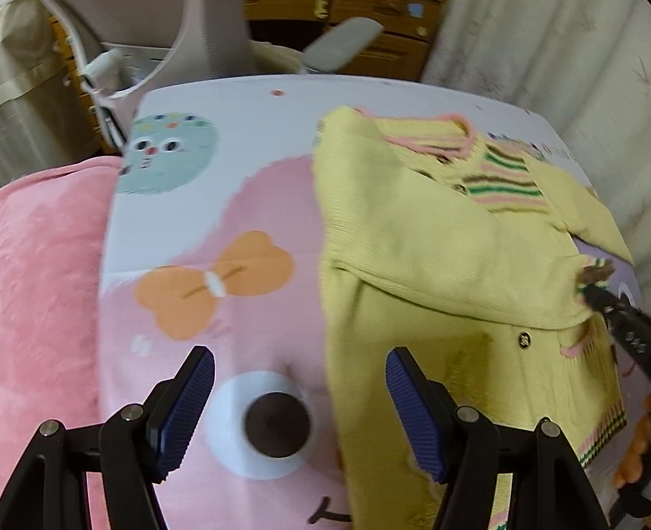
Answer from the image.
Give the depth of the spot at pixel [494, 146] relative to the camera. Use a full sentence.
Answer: Seen from the camera, the spot at pixel [494, 146] lies at a depth of 31.1 centimeters.
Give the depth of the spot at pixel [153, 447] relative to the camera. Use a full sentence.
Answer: Seen from the camera, the spot at pixel [153, 447] lies at a depth of 6.0 centimeters.
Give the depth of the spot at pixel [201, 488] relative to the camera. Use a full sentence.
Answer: Seen from the camera, the spot at pixel [201, 488] lies at a depth of 13.9 centimeters.
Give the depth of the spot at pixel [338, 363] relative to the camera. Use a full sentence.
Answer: Seen from the camera, the spot at pixel [338, 363] lies at a depth of 18.0 centimeters.
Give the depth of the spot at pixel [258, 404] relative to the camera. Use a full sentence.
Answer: Seen from the camera, the spot at pixel [258, 404] lies at a depth of 17.0 centimeters.
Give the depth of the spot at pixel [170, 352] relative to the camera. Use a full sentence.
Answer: Seen from the camera, the spot at pixel [170, 352] lies at a depth of 17.4 centimeters.
